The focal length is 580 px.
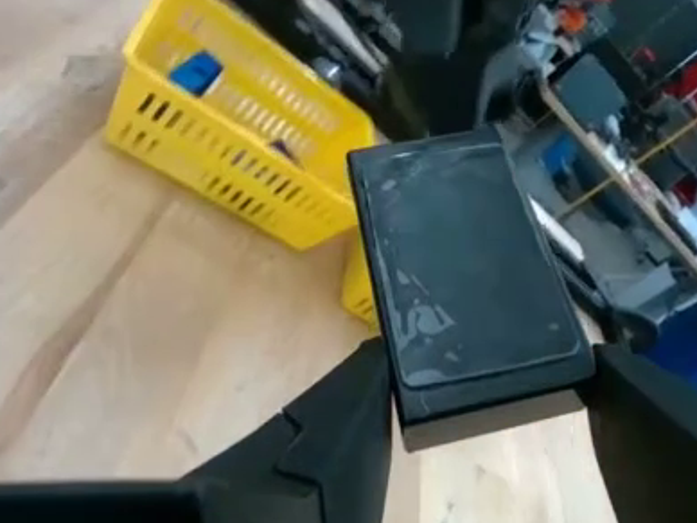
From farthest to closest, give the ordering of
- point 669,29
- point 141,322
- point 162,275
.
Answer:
point 669,29, point 162,275, point 141,322

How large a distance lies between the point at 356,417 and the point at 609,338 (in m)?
0.665

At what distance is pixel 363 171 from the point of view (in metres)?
0.111

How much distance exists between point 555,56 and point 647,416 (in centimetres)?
220.8

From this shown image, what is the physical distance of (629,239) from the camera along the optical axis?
381.5cm

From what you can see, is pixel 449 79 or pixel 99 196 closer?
pixel 449 79

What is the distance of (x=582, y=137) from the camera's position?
203.9cm

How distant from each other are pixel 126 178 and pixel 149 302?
72 millimetres

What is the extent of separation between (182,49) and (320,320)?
179 mm

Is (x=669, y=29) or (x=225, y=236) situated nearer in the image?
(x=225, y=236)

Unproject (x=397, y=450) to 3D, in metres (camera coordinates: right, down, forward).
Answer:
(0.028, 0.105, 0.323)

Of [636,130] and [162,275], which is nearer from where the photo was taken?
[162,275]

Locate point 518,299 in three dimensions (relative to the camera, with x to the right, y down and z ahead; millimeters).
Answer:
(28, 6, 93)

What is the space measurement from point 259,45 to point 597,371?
1.064 ft

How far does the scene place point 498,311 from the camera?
3.63 inches

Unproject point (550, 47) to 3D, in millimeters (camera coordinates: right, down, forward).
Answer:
(704, -745, 1947)

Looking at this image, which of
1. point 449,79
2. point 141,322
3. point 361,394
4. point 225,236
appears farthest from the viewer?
point 225,236

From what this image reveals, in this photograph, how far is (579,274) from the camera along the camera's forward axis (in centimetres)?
67.8

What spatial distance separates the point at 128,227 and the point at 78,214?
0.022 meters

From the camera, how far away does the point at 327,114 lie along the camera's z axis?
396mm

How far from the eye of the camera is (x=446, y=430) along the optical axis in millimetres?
89

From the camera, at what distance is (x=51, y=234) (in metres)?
0.261

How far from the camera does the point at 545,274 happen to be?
0.308 ft
